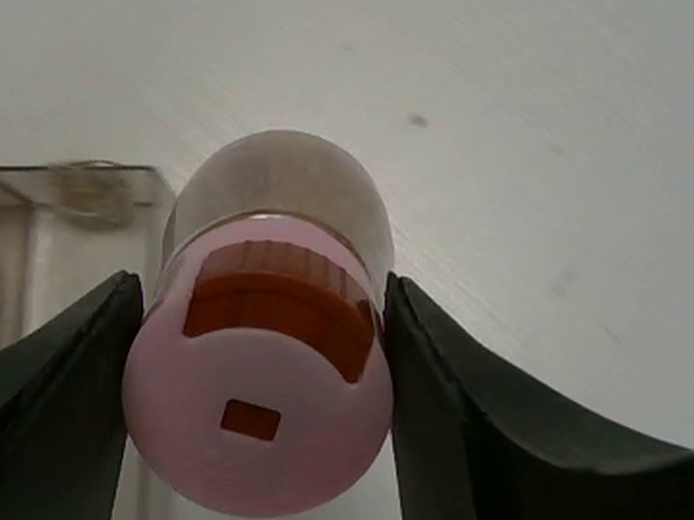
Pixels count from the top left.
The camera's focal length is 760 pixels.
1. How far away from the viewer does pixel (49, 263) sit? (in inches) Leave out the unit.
15.1
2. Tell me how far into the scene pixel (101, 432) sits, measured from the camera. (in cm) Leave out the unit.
11.9
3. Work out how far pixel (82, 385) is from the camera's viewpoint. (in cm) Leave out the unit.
10.7
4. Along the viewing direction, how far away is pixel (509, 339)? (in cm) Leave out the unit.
38.8
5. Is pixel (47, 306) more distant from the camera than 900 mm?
No
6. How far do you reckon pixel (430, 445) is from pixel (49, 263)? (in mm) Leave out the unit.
322
